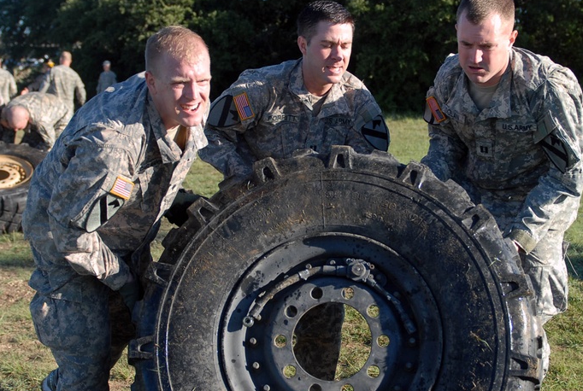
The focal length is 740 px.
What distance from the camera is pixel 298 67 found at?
4081mm

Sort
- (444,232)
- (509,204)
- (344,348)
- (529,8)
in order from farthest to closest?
(529,8), (344,348), (509,204), (444,232)

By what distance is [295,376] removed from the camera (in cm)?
285

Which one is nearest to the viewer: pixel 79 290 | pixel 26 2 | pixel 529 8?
pixel 79 290

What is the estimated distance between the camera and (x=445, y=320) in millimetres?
2729

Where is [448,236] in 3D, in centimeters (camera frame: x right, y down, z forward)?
(59, 16, 277)

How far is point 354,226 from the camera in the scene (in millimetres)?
2863

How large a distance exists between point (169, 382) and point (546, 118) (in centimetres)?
213

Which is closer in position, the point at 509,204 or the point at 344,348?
the point at 509,204

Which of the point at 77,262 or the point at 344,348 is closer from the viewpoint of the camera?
the point at 77,262

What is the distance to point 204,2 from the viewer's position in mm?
28248

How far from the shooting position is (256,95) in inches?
157

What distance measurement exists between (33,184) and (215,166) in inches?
37.8

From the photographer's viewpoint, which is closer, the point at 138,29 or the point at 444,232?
the point at 444,232

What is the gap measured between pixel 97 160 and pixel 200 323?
75cm

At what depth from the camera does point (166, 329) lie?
9.30 feet

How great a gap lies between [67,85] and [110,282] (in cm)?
1471

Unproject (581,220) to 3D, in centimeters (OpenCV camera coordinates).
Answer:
(323, 28, 813)

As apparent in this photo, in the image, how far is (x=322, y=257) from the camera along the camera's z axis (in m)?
2.92

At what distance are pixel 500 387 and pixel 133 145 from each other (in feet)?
5.59

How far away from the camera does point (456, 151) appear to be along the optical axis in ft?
13.5

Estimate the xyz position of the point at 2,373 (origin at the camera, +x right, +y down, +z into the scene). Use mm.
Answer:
(-1849, 1140, 4776)

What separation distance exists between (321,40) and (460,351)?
1.82 meters
